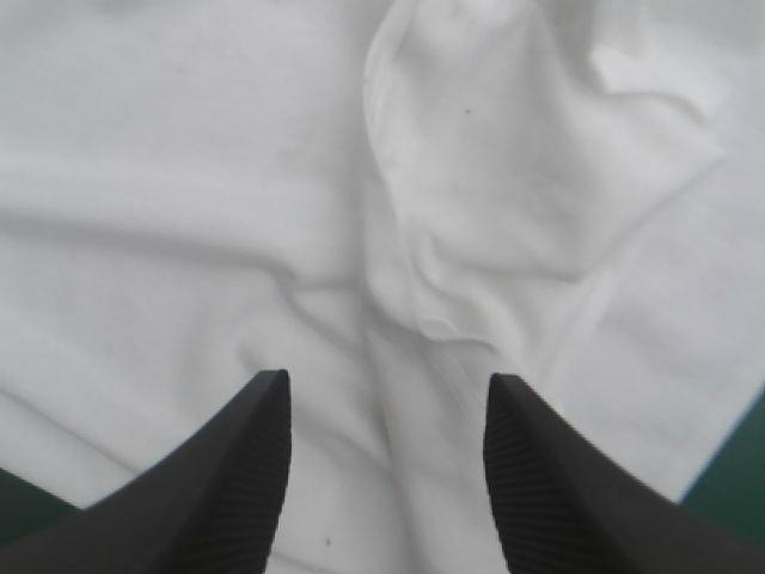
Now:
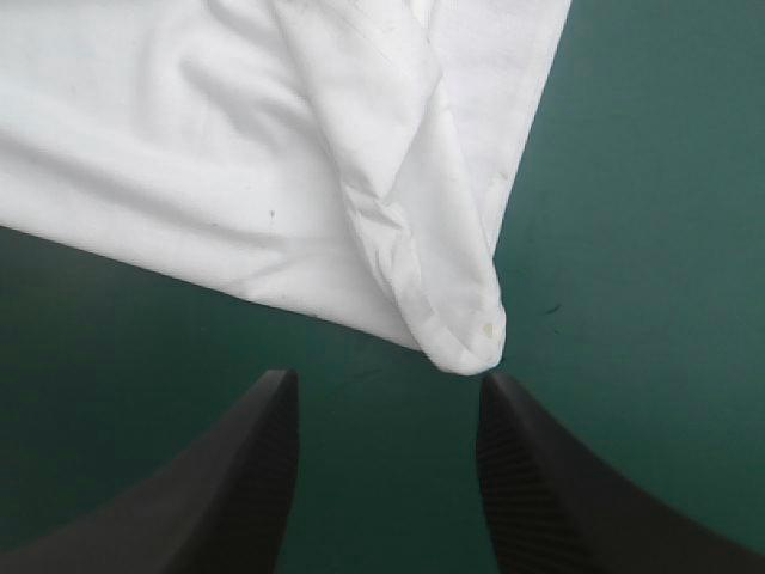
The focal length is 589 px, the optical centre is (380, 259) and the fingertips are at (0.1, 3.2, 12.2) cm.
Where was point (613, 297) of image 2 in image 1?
out of view
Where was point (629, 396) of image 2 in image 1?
out of view
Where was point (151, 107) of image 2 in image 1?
[198, 389]
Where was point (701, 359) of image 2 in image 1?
out of view
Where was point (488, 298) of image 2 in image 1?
out of view
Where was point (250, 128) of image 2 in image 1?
[314, 440]
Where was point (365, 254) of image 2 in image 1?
out of view
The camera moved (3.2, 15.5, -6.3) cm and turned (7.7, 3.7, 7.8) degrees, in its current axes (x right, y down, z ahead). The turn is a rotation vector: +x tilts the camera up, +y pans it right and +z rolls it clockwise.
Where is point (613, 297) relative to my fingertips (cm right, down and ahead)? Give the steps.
In image 1: out of view, so can't triangulate
Depth ≈ 25.2 cm
Right of the camera = (x - centre x) · depth / focal length = (613 - 380) · 25.2 / 589 = 10.0 cm
Down from the camera = (y - centre y) · depth / focal length = (297 - 259) · 25.2 / 589 = 1.6 cm
From the fingertips = (right, down, depth) - fingertips = (10.0, 1.6, 25.2) - (0.1, 3.2, 12.2) = (9.9, -1.6, 13.0) cm
Between the fingers? no
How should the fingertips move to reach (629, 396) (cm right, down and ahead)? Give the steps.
In image 1: out of view, so can't triangulate
Depth ≈ 25.5 cm
Right of the camera ≈ 10.6 cm
Down from the camera ≈ 5.9 cm
From the fingertips = (right, down, depth) - fingertips = (10.6, 5.9, 25.5) - (0.1, 3.2, 12.2) = (10.5, 2.7, 13.3) cm
Between the fingers? no
